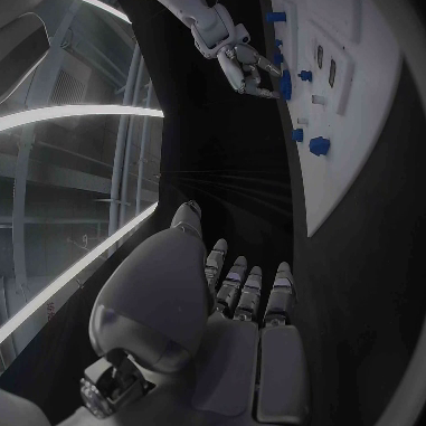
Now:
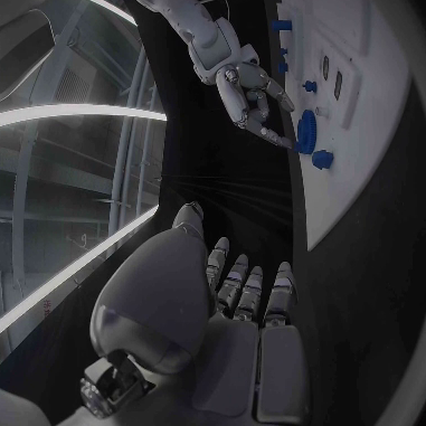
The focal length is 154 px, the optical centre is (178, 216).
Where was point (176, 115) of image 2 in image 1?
[173, 111]
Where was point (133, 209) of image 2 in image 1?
[133, 207]
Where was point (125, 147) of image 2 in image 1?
[123, 145]
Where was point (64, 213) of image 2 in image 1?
[64, 214]
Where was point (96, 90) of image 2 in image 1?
[91, 89]
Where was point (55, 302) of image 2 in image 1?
[58, 304]
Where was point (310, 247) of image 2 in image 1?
[310, 233]
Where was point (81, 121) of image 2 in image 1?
[77, 122]
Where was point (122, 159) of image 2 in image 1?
[120, 157]
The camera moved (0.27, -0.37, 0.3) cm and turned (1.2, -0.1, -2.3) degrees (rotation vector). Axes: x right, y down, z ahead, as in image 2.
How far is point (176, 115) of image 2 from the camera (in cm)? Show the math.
In image 1: (173, 111)
Lens distortion: too large to triangulate
Depth by eye ≈ 162.5 cm
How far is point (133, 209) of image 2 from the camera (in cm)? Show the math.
In image 1: (133, 207)
Lens distortion: small
Without the rotation = (133, 207) rotated by (-1.2, 0.1, 2.3) degrees = (134, 208)
Parallax in x = 134 - 133 = 1 px, too small to triangulate
Depth by eye ≈ 257.0 cm
